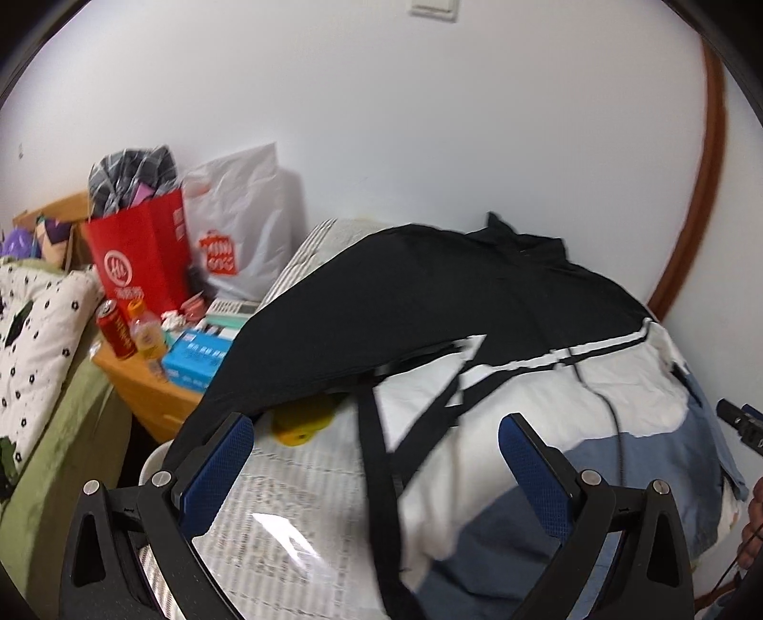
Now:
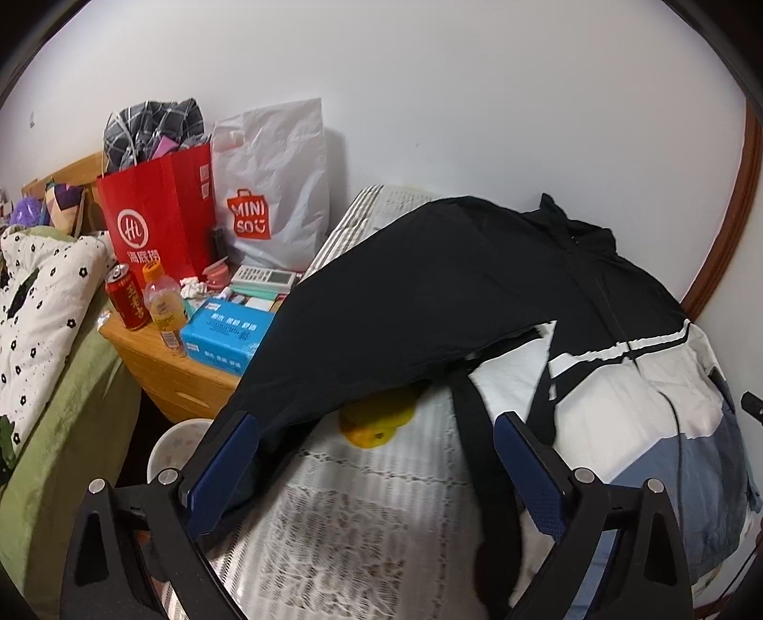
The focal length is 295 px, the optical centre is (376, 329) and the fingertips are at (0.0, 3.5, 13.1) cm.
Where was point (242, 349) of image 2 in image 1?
[213, 373]
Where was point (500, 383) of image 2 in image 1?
[400, 393]
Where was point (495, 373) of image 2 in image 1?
[398, 385]
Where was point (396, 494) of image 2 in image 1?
[312, 481]
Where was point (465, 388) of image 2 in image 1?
[368, 398]
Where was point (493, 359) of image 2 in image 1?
[401, 373]
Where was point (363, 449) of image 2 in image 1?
[288, 447]
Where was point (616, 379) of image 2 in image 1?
[539, 386]
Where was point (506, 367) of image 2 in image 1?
[411, 380]
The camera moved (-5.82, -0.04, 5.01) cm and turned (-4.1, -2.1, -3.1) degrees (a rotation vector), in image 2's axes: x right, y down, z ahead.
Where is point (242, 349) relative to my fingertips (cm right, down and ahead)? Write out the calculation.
In image 1: (213, 373)
Lens distortion: too large to triangulate
Estimated depth: about 33.6 cm
Right of the camera: about -16.5 cm
Down from the camera: about 2.5 cm
From the fingertips = (right, down, depth) - fingertips = (-16.5, 2.5, 33.6) - (0.0, 3.5, 13.1) = (-16.5, -1.0, 20.5) cm
Would closing now pinch that exact spot? no
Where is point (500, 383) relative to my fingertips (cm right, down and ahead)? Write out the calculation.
In image 1: (400, 393)
Lens distortion: too large to triangulate
Estimated depth: about 18.2 cm
Right of the camera: about 8.3 cm
Down from the camera: about 3.6 cm
From the fingertips = (right, down, depth) - fingertips = (8.3, 3.6, 18.2) - (0.0, 3.5, 13.1) = (8.3, 0.1, 5.1) cm
Would closing now pinch that exact spot? no
